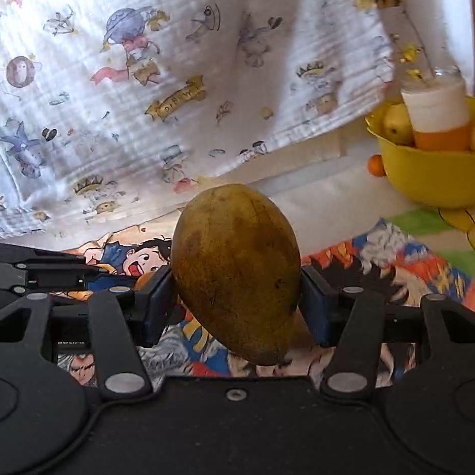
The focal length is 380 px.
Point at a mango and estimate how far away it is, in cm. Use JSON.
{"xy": [233, 250], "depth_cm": 12.3}
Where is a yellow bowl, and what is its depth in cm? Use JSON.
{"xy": [442, 179], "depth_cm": 38.9}
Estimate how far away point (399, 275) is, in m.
0.358
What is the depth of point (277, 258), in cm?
12.6
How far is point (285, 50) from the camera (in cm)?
45.0
